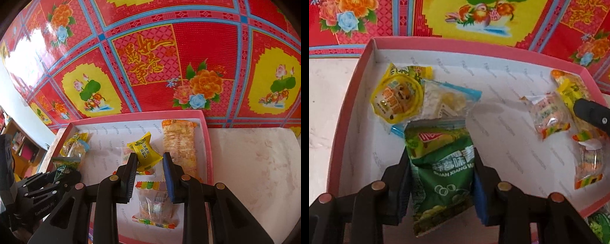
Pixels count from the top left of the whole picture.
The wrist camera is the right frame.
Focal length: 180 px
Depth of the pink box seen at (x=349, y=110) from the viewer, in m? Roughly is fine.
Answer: 0.11m or so.
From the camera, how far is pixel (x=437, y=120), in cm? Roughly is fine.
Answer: Roughly 10cm.
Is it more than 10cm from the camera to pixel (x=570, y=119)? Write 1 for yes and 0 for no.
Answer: 1
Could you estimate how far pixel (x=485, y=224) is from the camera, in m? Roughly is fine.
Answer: 0.07m from the camera.
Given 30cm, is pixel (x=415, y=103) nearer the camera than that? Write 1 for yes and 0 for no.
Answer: 1
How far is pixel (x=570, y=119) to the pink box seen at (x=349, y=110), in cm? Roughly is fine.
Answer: My estimate is 22cm.
